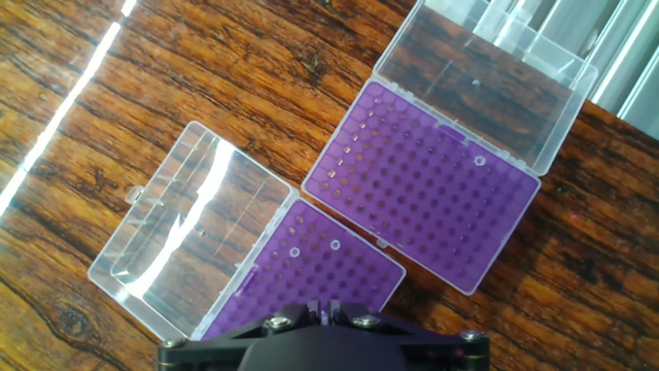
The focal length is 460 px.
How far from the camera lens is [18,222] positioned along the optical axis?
331 millimetres

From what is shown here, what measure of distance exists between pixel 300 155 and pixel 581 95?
0.20 meters

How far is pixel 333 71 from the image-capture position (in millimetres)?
331

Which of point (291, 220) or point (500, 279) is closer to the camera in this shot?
point (291, 220)

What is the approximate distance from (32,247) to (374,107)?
0.851 feet

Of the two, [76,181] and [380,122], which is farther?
[76,181]

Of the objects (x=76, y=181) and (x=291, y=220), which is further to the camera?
(x=76, y=181)

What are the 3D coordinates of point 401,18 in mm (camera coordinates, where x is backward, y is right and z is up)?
(-330, 49, 116)

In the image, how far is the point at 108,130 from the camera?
33.2cm

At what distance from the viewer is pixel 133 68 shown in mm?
333

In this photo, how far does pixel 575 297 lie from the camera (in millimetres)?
323

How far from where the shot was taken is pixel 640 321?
32.2 centimetres

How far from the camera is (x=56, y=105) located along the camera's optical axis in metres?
0.33

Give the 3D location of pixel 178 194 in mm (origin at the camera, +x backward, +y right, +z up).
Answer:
(-328, -108, -9)

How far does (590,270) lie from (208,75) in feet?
0.98

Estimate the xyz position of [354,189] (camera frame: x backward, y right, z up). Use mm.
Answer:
(-284, 14, -5)

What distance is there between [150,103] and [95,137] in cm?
4.6

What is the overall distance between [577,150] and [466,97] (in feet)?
0.28

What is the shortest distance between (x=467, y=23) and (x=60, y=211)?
0.32 metres

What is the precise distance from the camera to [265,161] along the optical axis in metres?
0.33

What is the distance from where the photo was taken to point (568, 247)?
32.4 cm
